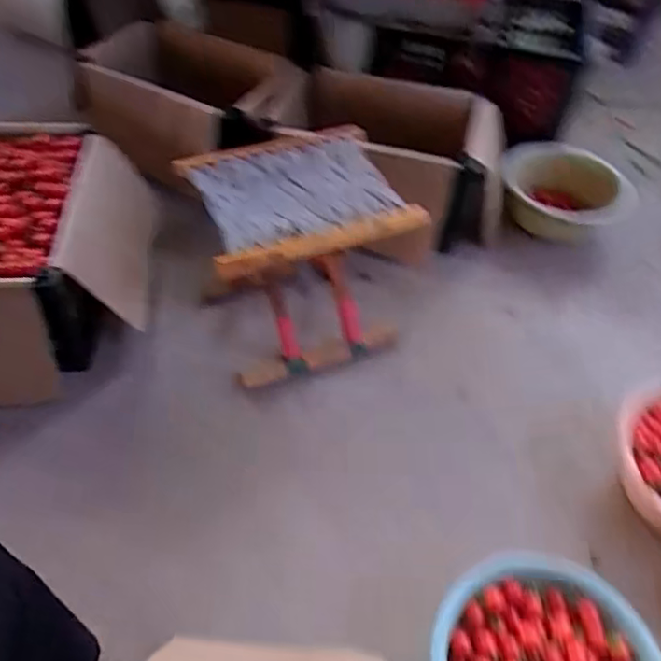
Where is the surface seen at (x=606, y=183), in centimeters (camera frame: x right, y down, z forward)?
(57.4, -30.6, 121.1)

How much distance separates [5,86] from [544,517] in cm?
152.3

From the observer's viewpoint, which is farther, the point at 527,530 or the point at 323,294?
the point at 323,294

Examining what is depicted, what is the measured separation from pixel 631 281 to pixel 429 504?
24.95 inches

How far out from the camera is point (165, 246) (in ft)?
4.023

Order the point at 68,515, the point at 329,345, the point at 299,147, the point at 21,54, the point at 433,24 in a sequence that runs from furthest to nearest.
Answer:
the point at 21,54 → the point at 433,24 → the point at 329,345 → the point at 299,147 → the point at 68,515

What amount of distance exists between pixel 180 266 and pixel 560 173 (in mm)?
824

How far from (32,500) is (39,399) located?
0.154 m

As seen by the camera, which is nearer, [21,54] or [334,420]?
[334,420]

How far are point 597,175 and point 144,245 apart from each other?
3.009 ft

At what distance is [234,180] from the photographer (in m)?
0.866

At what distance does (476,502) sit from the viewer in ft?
2.886

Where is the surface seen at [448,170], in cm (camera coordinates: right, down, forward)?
(21.9, -29.7, 107.7)

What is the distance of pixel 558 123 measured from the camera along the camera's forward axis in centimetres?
139.7

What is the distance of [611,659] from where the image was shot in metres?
0.660

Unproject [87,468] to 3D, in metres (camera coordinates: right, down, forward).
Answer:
(-0.369, 0.209, 0.882)

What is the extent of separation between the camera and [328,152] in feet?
3.066

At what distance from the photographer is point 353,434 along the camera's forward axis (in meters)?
0.930

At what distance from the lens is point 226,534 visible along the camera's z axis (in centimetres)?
88.9

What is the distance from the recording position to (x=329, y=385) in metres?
0.960

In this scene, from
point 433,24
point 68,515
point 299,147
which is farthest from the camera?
point 433,24

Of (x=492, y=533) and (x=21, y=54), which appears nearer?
(x=492, y=533)

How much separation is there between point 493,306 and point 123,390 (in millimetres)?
710
